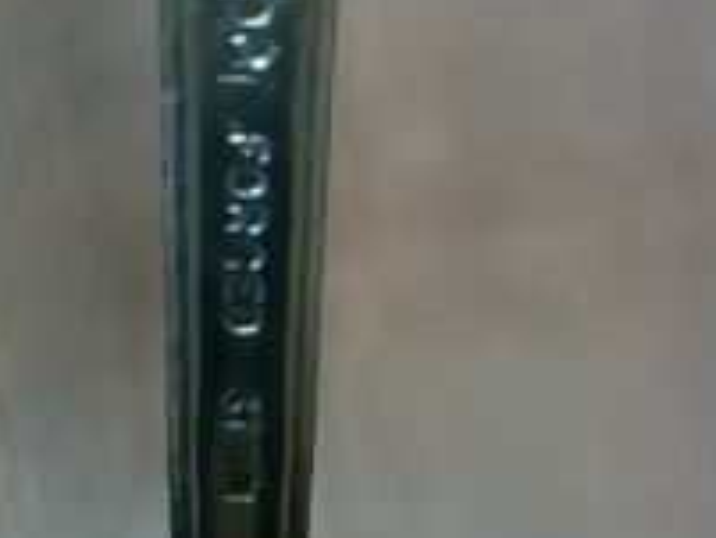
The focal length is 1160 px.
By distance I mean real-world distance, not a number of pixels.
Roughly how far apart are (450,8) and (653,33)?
0.098 feet

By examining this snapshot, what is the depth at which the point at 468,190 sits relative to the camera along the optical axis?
0.565 ft

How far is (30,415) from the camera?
0.171 metres

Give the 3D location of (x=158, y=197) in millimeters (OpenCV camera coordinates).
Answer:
(-29, -10, 166)

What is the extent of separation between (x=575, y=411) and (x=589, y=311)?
0.016 meters

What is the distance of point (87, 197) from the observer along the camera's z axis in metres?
0.165

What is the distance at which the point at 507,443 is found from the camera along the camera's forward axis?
0.597ft

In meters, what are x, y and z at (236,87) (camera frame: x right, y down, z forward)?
(-0.007, -0.011, 0.066)

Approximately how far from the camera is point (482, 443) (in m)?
0.182

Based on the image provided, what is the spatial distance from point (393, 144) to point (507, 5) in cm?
2.6

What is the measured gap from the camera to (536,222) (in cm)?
17.5

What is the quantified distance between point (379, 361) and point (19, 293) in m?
0.055

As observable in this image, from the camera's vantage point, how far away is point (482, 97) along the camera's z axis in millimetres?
170

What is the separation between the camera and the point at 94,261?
167 millimetres

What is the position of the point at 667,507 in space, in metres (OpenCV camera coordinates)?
(0.047, 0.037, 0.188)

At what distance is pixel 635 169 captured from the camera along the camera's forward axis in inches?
6.89

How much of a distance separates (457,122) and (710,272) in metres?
0.045
